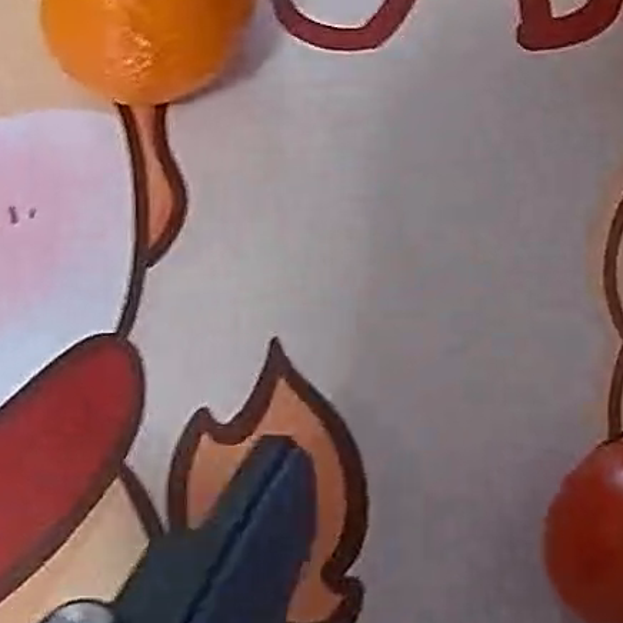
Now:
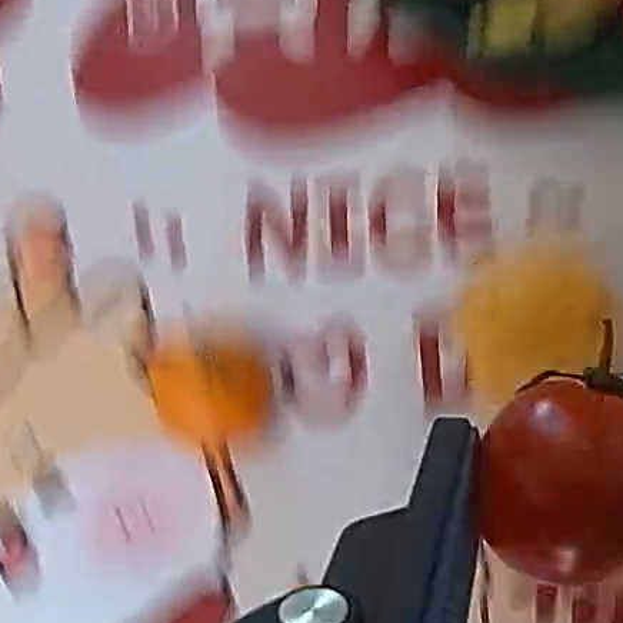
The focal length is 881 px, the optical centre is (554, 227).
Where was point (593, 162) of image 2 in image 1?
out of view
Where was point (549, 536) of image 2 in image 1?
moved
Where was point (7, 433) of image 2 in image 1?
out of view
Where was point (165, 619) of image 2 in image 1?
[25, 421]
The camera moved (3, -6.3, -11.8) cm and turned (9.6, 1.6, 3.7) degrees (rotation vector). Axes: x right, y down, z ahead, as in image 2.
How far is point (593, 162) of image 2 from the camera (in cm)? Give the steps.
Same point in image 1: out of view, so can't triangulate
Depth ≈ 34.0 cm
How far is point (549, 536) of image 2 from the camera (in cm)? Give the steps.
Same point in image 1: it moved, so can't triangulate
Depth ≈ 11.1 cm
